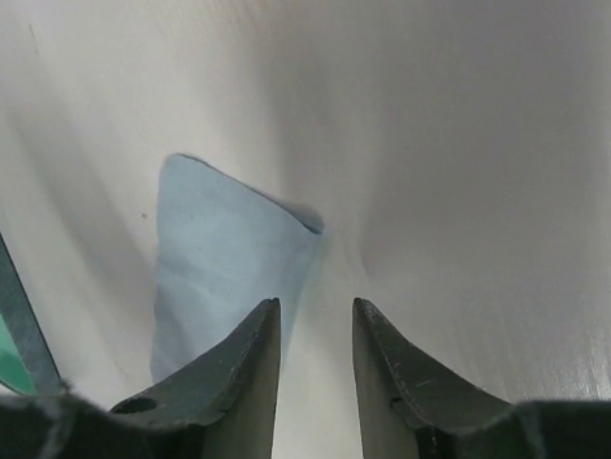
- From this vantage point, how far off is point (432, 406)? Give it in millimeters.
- 72 millimeters
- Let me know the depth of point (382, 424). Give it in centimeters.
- 8.1 centimeters
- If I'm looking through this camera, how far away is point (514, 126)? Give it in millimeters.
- 110 millimeters
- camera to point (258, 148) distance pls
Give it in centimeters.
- 15.2 centimeters
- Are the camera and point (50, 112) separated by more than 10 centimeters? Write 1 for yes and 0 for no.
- 1
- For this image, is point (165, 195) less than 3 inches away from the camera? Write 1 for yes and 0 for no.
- 0
